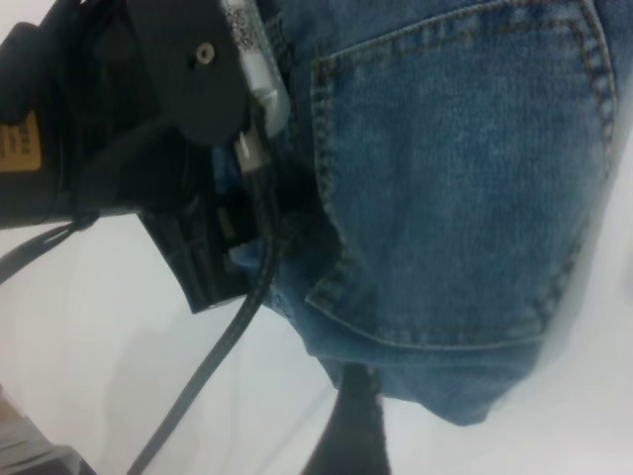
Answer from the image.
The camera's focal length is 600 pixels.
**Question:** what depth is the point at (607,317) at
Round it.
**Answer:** ~10 inches

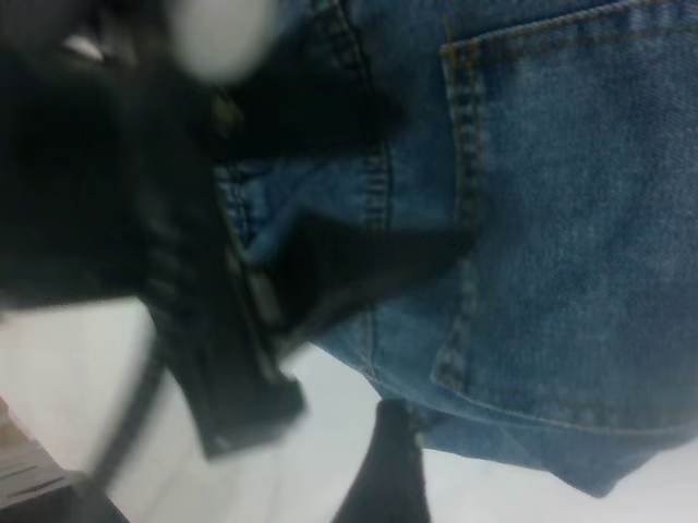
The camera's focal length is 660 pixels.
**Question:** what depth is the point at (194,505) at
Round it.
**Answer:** ~20 inches

